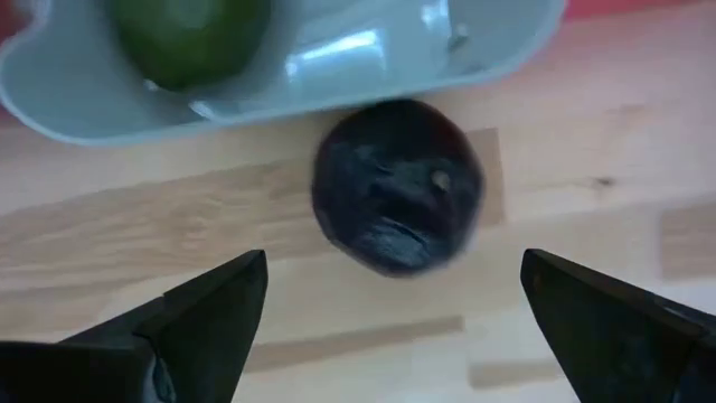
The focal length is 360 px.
### Depth of the grey bin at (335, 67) from the viewer? Answer in inches. Roughly is fine.
~6 inches

### How far is the grey bin displaced vertically from the end effector's aim, in the end effector frame? Answer in inches. Roughly is fine.
up 2 inches

### Estimate depth: the plum. Answer in inches. Roughly is fine.
~5 inches

### Left of the end effector or right of it, where's the grey bin?
left

### Tell me if the tool tip is pointed at the plum with no more than 2 inches of miss.
yes

